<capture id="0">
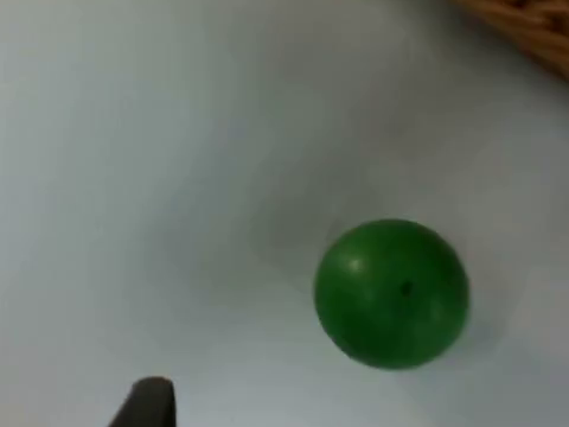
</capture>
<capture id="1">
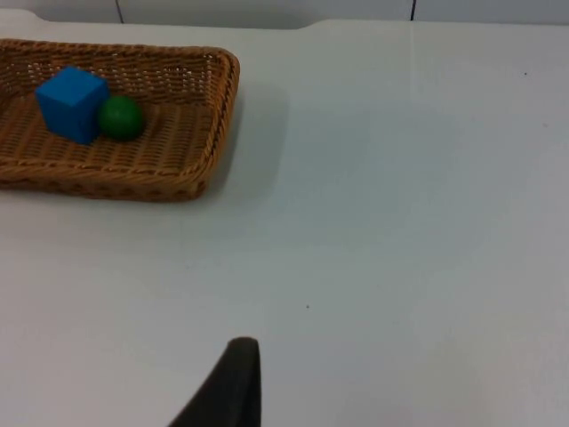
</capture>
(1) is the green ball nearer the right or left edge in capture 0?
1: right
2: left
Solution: 1
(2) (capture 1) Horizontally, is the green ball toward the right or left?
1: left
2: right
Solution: 1
